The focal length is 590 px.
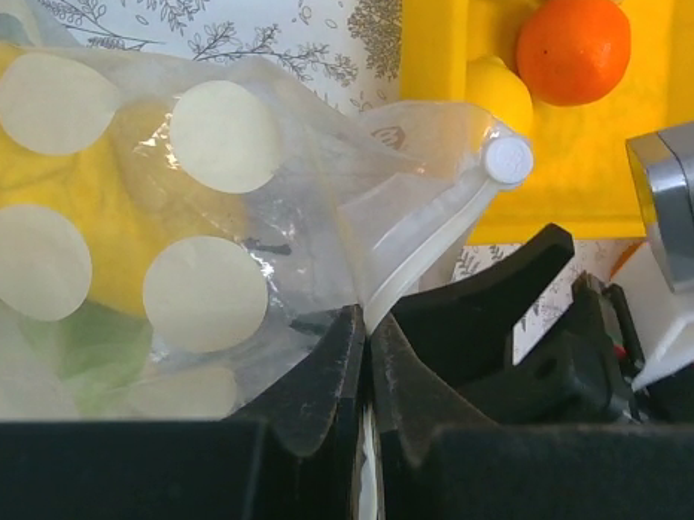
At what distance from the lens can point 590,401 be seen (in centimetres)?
14.6

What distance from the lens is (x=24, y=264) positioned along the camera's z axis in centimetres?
15.1

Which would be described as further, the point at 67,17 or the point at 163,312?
the point at 67,17

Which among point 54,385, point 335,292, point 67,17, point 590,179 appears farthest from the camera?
point 590,179

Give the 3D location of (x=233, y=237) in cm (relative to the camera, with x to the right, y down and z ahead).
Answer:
(-2.9, -0.6, 15.2)

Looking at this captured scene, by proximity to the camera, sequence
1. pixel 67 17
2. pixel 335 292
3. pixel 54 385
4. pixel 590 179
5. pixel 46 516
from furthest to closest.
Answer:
pixel 590 179 > pixel 67 17 > pixel 54 385 > pixel 335 292 > pixel 46 516

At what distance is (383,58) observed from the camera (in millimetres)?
352

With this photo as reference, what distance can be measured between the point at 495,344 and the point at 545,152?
0.266 metres

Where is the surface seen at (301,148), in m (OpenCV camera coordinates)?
(-0.013, -0.032, 0.166)

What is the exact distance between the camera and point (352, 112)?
0.342 m

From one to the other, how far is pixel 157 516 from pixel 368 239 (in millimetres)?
124

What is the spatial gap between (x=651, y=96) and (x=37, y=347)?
556 mm

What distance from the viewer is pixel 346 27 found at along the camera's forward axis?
0.335 metres

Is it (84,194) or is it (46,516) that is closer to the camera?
(46,516)

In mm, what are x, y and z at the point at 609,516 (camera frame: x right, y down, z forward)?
(14, 13, 30)

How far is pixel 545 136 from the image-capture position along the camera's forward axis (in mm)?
447

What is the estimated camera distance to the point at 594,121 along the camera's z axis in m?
0.485

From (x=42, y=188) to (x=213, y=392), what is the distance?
6.8cm

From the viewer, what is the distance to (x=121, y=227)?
152mm

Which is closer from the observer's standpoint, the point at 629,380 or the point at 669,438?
the point at 669,438

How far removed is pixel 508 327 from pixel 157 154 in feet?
0.479

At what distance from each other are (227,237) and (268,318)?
23 mm

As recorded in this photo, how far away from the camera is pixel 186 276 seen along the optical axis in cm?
14.9
